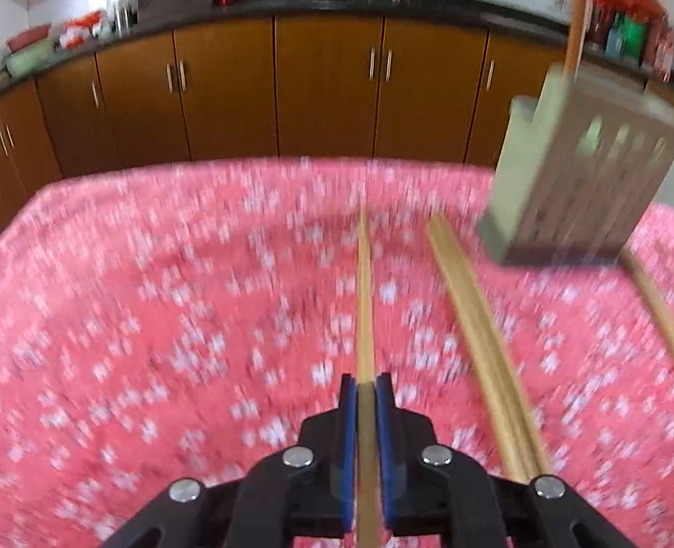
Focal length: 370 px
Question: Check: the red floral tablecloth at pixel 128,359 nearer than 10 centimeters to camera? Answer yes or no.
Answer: No.

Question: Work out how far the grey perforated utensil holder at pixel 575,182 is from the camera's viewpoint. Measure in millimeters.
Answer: I'd estimate 192 millimeters.

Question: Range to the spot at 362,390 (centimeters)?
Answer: Maybe 11.9 centimeters.

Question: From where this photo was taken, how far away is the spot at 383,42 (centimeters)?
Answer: It's 109.9 centimeters away.

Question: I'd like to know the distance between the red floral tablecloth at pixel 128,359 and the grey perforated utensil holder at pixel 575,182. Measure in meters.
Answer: Just about 0.292 meters.

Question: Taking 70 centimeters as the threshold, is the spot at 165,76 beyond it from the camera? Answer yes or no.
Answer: Yes.

